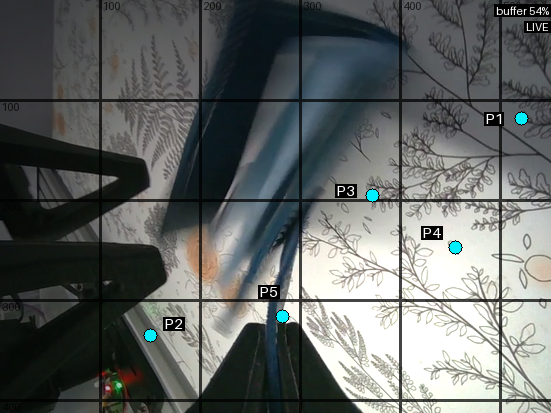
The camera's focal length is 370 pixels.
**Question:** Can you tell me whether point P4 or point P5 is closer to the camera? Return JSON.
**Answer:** {"value": "point P4"}

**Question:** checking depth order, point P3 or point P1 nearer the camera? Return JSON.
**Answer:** {"value": "point P1"}

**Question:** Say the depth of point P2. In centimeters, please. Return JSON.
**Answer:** {"value_cm": 35.6}

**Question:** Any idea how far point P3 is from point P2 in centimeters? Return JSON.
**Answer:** {"value_cm": 28.7}

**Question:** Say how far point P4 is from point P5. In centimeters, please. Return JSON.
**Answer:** {"value_cm": 10.8}

